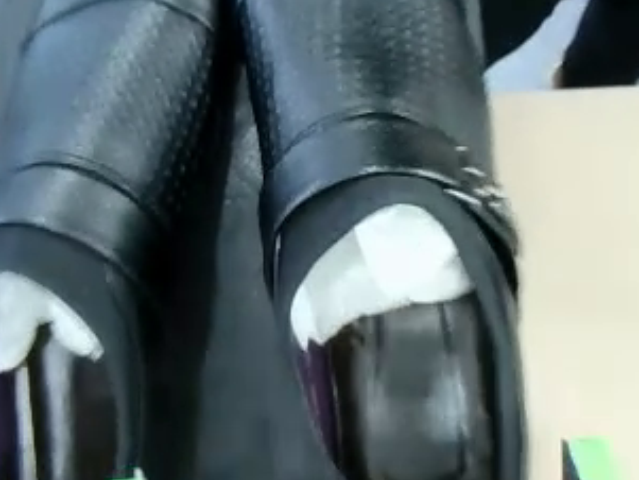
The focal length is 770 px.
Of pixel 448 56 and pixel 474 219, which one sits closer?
pixel 474 219

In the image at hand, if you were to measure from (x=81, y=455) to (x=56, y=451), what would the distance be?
1.1 cm

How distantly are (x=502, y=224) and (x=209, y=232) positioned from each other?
5.18 inches

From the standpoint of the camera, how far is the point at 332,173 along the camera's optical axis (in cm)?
20.8

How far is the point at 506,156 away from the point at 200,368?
195mm

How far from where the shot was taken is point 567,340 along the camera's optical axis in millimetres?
369

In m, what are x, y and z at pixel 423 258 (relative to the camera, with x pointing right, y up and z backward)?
(0.030, -0.005, -0.220)

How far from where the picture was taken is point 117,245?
0.735 ft

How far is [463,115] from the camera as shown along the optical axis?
23.4 cm

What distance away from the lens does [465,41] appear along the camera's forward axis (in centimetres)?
25.7

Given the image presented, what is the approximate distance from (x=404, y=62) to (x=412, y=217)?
0.057 metres

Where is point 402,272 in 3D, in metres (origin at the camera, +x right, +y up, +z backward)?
(0.024, -0.010, -0.226)

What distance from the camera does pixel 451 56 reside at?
0.807 feet

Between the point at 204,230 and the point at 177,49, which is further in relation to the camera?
the point at 204,230

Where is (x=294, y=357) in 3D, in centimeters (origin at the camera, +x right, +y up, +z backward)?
(-0.8, -3.6, -23.1)

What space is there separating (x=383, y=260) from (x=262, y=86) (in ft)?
0.247

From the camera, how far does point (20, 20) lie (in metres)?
0.310

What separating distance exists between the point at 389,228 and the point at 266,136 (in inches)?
2.32

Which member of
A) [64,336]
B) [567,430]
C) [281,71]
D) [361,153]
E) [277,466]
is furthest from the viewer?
[567,430]

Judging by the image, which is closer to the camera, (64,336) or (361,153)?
(361,153)

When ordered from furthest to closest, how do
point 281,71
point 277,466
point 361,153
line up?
point 277,466
point 281,71
point 361,153

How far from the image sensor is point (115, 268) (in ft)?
0.729

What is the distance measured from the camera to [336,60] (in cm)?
23.3
